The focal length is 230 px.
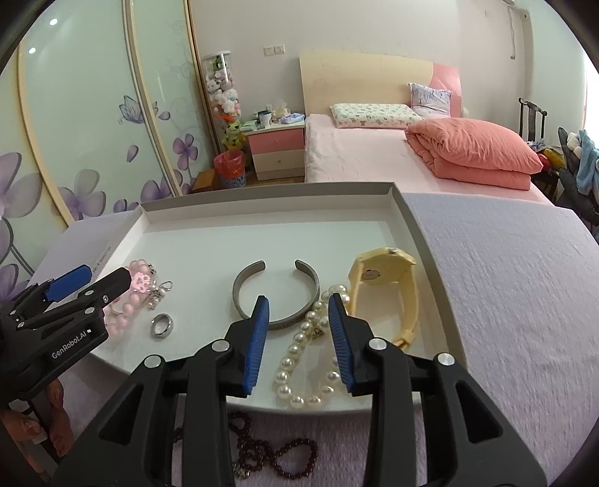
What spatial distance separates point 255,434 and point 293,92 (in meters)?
2.049

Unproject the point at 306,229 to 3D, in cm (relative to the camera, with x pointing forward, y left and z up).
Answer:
(22.7, -0.8, 1.4)

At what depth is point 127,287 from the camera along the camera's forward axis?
0.450 ft

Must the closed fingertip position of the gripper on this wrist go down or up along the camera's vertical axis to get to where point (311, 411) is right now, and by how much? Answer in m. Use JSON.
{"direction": "down", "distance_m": 0.040}

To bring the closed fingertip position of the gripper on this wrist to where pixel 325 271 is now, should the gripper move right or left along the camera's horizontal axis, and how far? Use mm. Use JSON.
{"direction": "right", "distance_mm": 20}

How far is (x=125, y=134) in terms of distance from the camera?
86.1cm

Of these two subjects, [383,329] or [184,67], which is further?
[184,67]

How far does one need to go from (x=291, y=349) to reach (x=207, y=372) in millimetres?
78

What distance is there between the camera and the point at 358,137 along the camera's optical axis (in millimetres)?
1247

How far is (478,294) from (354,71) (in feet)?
6.309

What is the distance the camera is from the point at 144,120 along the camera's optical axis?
0.981 m

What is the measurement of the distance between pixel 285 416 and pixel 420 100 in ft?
6.797

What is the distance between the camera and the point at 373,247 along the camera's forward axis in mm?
200

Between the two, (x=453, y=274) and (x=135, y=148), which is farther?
(x=135, y=148)

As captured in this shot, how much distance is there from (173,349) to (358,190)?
8.84 inches

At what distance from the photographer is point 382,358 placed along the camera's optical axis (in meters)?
0.068

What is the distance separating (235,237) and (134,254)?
5.45 inches

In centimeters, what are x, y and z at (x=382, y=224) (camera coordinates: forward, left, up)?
(22.1, -8.4, 1.8)

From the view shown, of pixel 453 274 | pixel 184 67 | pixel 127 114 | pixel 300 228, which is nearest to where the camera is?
pixel 453 274

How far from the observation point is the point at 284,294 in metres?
0.174

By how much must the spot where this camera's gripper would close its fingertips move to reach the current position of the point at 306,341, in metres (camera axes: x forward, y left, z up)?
(0.008, -0.004, -0.025)

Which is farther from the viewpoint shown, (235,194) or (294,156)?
(294,156)

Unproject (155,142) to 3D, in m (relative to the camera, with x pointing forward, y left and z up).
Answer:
(1.103, 0.869, 0.611)

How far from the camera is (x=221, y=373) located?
0.066 m

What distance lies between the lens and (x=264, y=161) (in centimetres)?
173.9

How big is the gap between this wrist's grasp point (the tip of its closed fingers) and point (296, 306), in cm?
3.6

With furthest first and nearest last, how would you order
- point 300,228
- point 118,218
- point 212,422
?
point 118,218 → point 300,228 → point 212,422
